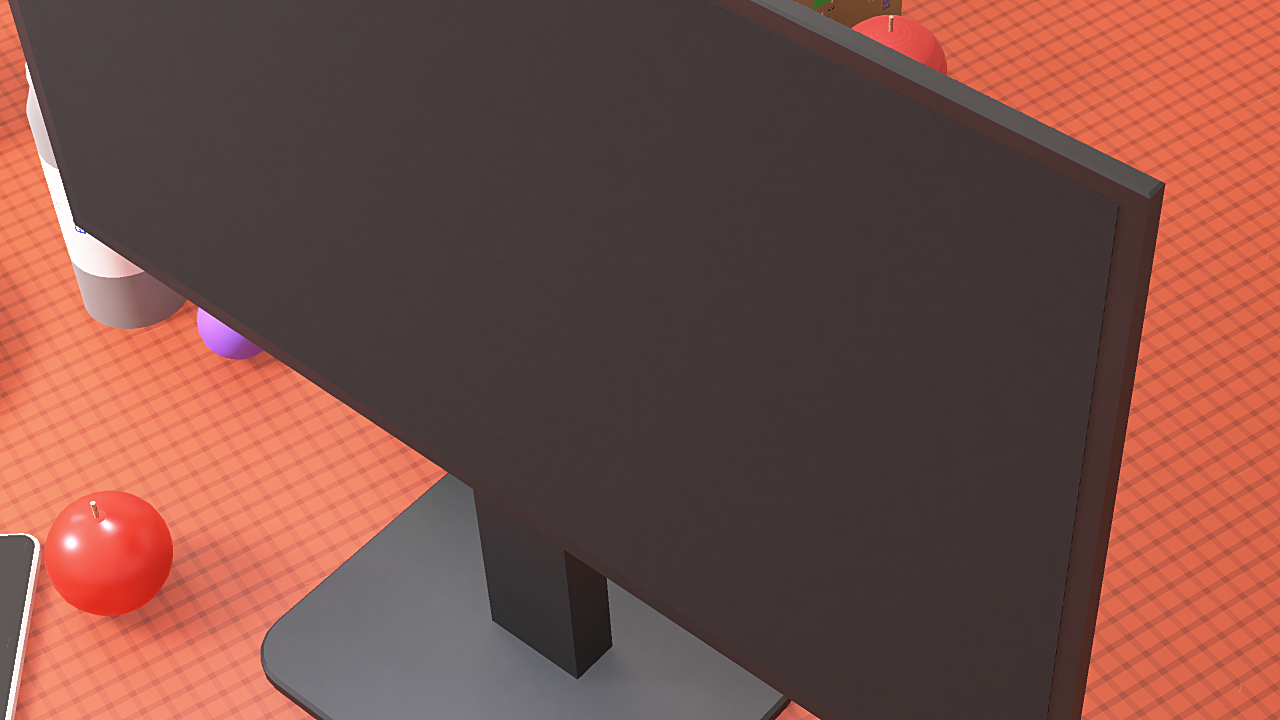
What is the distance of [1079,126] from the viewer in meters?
1.40

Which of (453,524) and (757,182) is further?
(453,524)

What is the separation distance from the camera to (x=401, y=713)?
3.716 feet

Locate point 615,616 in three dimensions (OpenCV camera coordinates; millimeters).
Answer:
(-12, 123, 1165)

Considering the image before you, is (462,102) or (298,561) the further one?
(298,561)

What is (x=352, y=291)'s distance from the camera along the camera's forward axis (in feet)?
3.39

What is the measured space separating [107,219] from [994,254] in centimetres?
56.7

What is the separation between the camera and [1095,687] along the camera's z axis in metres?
1.14

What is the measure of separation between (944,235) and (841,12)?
708 millimetres

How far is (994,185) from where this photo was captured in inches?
27.99

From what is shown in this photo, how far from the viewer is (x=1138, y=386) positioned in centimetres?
126.4

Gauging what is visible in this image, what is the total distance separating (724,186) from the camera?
31.63 inches

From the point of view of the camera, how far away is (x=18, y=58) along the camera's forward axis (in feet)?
4.87

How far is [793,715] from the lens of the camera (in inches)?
44.66

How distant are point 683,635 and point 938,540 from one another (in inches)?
13.00

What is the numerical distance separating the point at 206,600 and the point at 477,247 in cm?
33.8

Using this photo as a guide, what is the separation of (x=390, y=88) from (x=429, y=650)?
0.34 metres

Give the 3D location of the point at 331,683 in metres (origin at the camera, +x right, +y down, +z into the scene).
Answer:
(-0.145, 0.153, 1.146)

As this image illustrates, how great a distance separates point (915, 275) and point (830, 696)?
0.26 meters

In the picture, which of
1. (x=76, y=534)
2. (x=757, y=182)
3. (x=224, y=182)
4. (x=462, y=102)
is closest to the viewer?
(x=757, y=182)

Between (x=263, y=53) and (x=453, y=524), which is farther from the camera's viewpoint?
(x=453, y=524)

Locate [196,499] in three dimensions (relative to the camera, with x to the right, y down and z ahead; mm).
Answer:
(-226, 71, 1239)

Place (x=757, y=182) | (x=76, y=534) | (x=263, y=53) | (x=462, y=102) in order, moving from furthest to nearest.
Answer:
1. (x=76, y=534)
2. (x=263, y=53)
3. (x=462, y=102)
4. (x=757, y=182)
